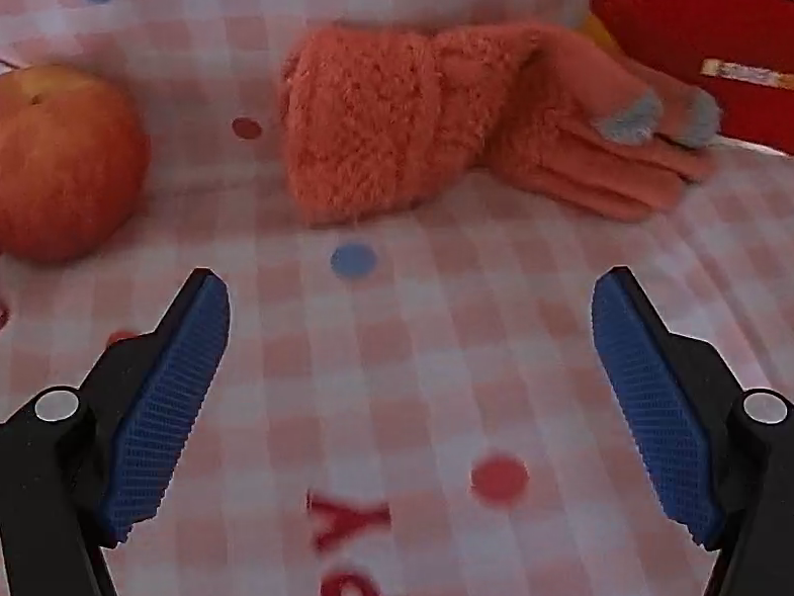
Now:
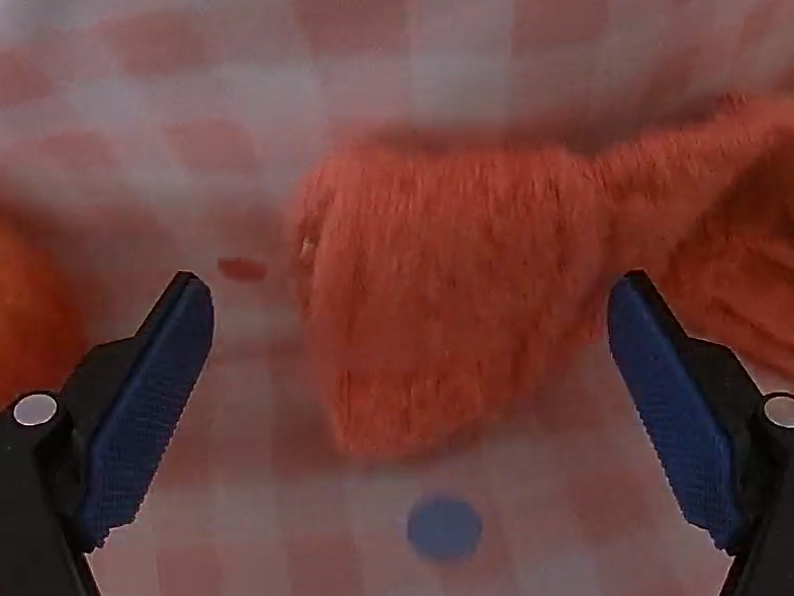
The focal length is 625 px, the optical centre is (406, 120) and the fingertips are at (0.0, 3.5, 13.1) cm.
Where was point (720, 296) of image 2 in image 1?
[543, 159]
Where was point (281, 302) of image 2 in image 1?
[268, 152]
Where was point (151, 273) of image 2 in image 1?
[189, 129]
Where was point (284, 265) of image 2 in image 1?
[272, 118]
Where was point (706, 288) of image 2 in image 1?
[533, 153]
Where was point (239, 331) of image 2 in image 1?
[239, 171]
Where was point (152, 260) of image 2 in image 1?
[192, 117]
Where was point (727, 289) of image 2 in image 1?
[547, 153]
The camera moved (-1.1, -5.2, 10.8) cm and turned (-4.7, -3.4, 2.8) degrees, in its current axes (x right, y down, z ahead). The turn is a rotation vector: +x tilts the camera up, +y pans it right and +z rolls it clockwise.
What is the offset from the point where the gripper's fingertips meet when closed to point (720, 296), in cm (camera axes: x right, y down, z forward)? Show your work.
Match in image 1: (543, 159)
Lens distortion: too large to triangulate
Depth ≈ 14.0 cm
Right of the camera ≈ 8.0 cm
Down from the camera ≈ 4.5 cm
Offset = (right, down, depth) - fingertips = (8.0, 4.5, 14.0) - (0.0, 3.5, 13.1) = (8.0, 1.0, 0.9) cm
Would the fingertips close on that exact spot? no
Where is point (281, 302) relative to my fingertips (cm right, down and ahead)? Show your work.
Match in image 1: (268, 152)
Lens distortion: small
With the camera's turn undone = (268, 152) rotated by (4.7, 3.4, -2.8) degrees = (307, 106)
Disparity in y = 106 - 302 = -196 px
Pixels from centre = 106 - 120 = -14 px
Depth = (focal length · move down - pixels from centre · move ahead) / disparity = (625 · (-5.2) - (-14) · 10.8) / (-196) = (-3250 - (-151.2)) / (-196) = -3098.8 / (-196) = 15.8 cm
Right of the camera ≈ -3.3 cm
Down from the camera ≈ 4.8 cm
Offset = (right, down, depth) - fingertips = (-3.3, 4.8, 15.8) - (0.0, 3.5, 13.1) = (-3.3, 1.3, 2.7) cm
Would the fingertips close on that exact spot? no
